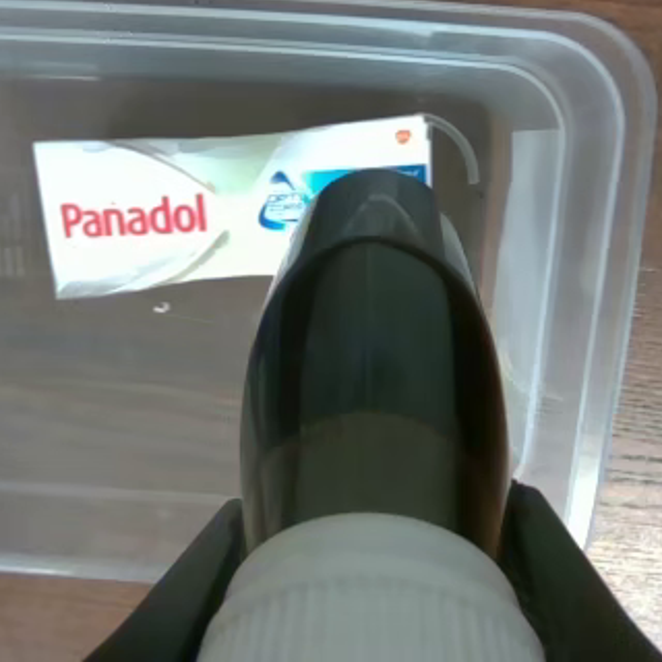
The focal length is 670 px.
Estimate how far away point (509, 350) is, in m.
0.250
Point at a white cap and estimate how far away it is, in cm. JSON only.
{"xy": [369, 588], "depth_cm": 6.0}
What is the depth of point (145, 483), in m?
0.266
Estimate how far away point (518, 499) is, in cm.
8.8
